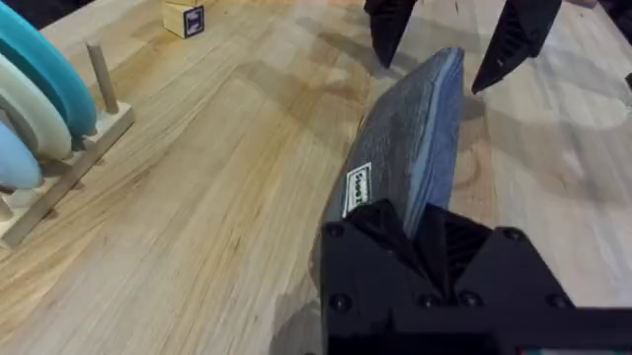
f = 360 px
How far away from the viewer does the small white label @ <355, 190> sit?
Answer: 216 mm.
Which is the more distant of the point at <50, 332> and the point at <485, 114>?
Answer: The farther one is the point at <485, 114>.
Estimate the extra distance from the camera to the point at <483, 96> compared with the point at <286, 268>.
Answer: Roughly 199 mm farther from the camera.
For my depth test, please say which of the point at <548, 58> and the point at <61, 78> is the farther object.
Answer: the point at <548, 58>
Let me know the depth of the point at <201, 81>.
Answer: It's about 341 mm away.
